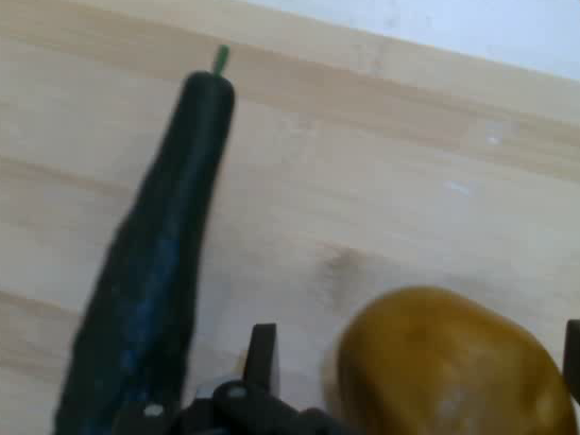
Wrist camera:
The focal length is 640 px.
Input: Check whether the distance from the camera to the potato near column 457, row 385 is below 80 mm.
(1) No (2) Yes
Output: (1) No
Input: Given 100 mm, is pixel column 193, row 229 nearer the camera than that?
(1) No (2) Yes
Output: (1) No
Input: i need the depth for pixel column 106, row 418
(1) 281 mm (2) 179 mm (3) 442 mm
Output: (2) 179 mm
Input: Could you figure out which of pixel column 204, row 365 and pixel column 378, row 71 is farther away?
(1) pixel column 204, row 365 (2) pixel column 378, row 71
Output: (2) pixel column 378, row 71
Input: Of the two, pixel column 214, row 83 and pixel column 505, row 348, which one is farther back?
(1) pixel column 214, row 83 (2) pixel column 505, row 348
Output: (1) pixel column 214, row 83
Input: What distance is the long dark green cucumber near column 161, row 264 from the camera at?
(1) 96 mm (2) 392 mm (3) 194 mm (4) 792 mm
Output: (3) 194 mm
Input: If you measured straight from the long dark green cucumber near column 161, row 264 to the potato near column 457, row 385 with a ruler, what would you get?
(1) 92 mm (2) 44 mm (3) 21 mm (4) 192 mm
Output: (1) 92 mm
